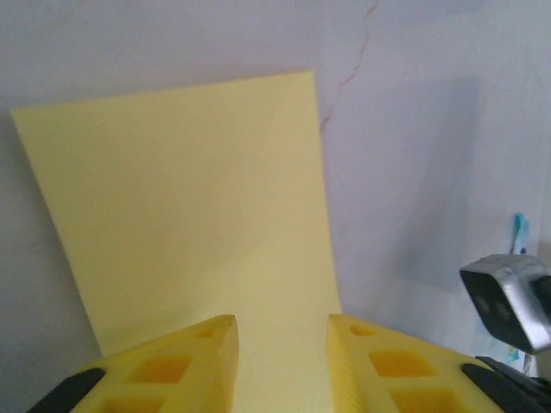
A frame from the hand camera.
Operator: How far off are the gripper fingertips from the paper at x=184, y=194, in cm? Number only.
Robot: 4.8
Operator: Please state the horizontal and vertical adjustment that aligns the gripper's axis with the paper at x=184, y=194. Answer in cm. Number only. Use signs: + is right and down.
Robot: -2.9, -3.2
